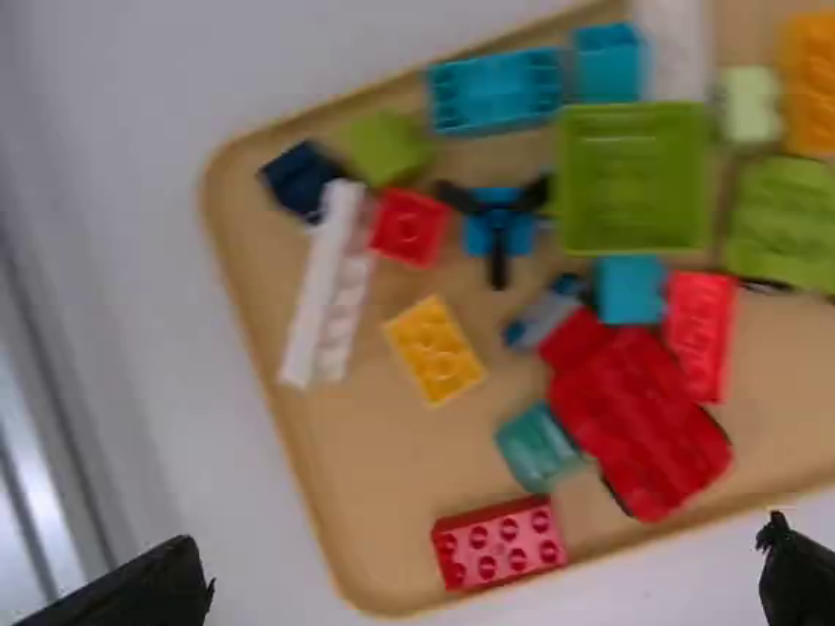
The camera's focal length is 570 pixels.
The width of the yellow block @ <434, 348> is 1.3 inches.
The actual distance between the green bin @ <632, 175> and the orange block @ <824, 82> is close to 3.9 inches.
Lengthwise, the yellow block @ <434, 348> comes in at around 1.9 inches.
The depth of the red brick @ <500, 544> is 11.3 inches.
